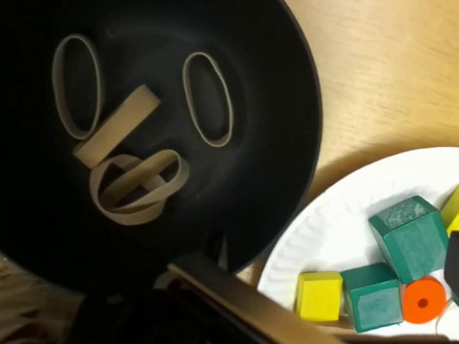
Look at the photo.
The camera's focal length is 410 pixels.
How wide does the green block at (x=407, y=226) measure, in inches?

Close to 1.6 in.

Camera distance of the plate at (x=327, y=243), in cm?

It's 27.2 cm away.

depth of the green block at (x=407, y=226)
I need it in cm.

Estimated at 24.8 cm.

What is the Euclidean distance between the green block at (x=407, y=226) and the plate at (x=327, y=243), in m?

It's about 0.052 m.

